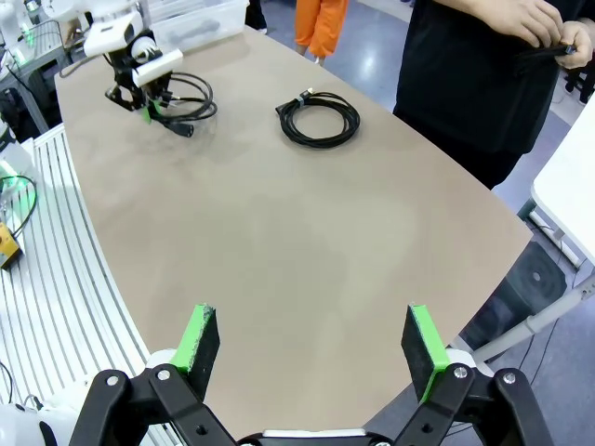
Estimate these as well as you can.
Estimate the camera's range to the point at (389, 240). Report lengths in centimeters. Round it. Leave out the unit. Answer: 48
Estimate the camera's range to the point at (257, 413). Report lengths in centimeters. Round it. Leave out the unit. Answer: 34
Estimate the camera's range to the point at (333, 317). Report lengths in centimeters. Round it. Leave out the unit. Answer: 41
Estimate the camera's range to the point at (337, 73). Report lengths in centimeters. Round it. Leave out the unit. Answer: 238
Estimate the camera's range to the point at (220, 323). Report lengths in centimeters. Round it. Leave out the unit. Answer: 40
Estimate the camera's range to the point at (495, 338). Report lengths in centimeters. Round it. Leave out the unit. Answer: 111
